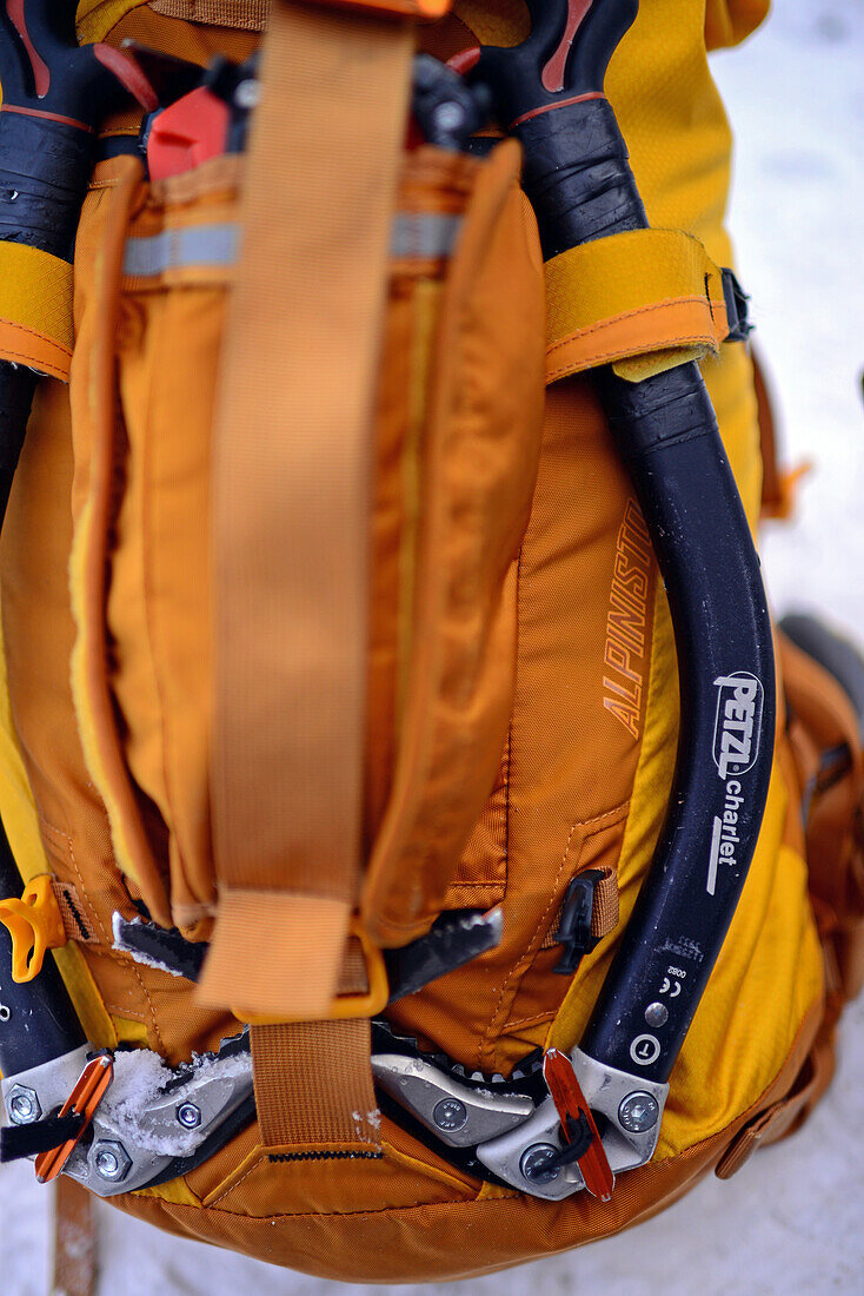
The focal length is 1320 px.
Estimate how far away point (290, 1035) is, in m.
0.402
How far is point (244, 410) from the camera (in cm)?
32.2
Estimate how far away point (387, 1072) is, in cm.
41.1
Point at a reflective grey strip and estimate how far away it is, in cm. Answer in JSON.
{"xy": [227, 245], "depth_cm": 33.8}
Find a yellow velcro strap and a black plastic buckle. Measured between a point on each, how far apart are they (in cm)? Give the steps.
Yellow velcro strap: at (632, 305), depth: about 39.6 cm
Black plastic buckle: at (577, 921), depth: about 41.5 cm
Difference in the image plane: about 19.0 cm
Depth difference = 41.5 - 39.6 = 1.9 cm
Straight-line distance = sqrt(difference in the image plane^2 + depth difference^2) = sqrt(19.0^2 + 1.9^2) = 19.1 cm
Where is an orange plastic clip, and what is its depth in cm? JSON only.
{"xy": [571, 1116], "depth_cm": 41.7}
